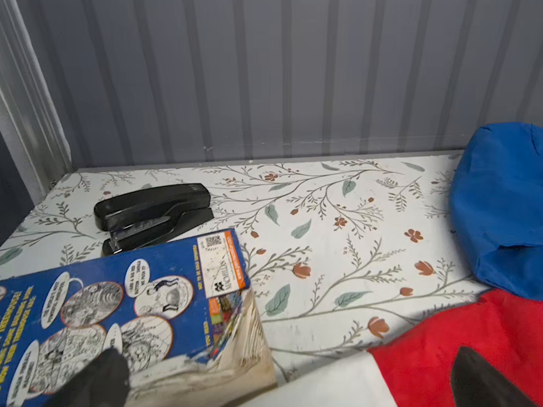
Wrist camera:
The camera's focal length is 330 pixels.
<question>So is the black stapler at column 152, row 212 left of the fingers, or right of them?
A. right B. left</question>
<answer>B.</answer>
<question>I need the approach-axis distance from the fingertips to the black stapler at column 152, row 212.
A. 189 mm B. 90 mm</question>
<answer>A.</answer>
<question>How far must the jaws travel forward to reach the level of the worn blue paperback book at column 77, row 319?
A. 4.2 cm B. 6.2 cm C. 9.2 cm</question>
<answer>C.</answer>
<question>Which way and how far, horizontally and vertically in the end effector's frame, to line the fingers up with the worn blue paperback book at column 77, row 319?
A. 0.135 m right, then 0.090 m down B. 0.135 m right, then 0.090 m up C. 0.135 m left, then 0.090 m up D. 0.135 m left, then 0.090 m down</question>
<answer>D.</answer>
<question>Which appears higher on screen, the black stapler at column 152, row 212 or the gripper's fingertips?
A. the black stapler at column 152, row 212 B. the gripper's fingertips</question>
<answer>A.</answer>
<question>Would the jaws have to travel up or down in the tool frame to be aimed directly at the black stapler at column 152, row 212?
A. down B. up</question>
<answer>A.</answer>
